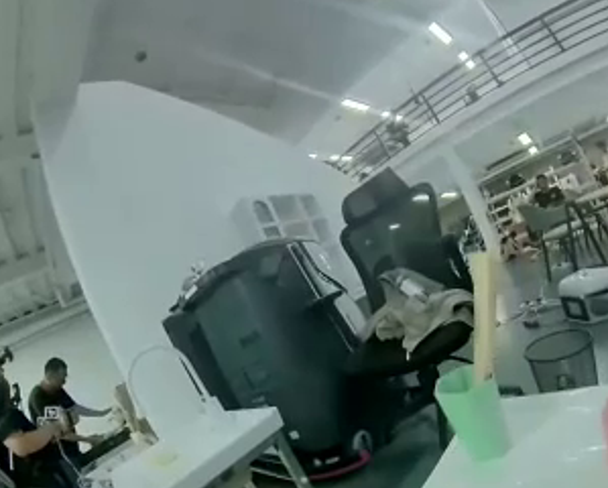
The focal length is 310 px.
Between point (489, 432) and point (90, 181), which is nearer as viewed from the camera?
point (489, 432)

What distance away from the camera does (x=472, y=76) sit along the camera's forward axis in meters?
5.50

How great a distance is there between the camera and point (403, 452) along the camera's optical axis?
1037 mm

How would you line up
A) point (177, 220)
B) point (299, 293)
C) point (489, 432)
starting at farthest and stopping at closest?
point (177, 220)
point (299, 293)
point (489, 432)

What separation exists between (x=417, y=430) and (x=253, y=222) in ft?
7.46

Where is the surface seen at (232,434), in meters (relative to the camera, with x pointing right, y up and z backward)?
(-0.213, -0.511, -0.733)

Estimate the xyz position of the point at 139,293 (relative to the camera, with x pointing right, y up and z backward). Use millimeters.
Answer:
(-836, -212, -1482)

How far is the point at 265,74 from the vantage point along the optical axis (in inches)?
259.70

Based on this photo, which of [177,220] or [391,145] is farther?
[391,145]

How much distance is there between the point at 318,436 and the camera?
108.9 centimetres

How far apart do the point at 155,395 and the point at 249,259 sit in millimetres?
787

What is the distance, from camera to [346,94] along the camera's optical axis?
7.60 meters

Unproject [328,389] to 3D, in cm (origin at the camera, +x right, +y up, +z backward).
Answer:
(9.5, -59.6, -117.0)

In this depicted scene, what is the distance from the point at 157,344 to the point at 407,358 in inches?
45.90

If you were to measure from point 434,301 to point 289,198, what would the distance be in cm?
255.8

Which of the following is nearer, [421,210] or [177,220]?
[421,210]

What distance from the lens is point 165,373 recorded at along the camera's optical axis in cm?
134.1

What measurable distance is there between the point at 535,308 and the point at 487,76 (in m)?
5.31

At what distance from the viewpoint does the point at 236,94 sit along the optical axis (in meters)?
6.90

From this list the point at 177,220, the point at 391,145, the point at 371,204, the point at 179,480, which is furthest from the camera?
the point at 391,145

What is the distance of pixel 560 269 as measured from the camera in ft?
8.32

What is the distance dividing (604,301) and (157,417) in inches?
93.88

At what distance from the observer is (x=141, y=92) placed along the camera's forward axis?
10.488 feet
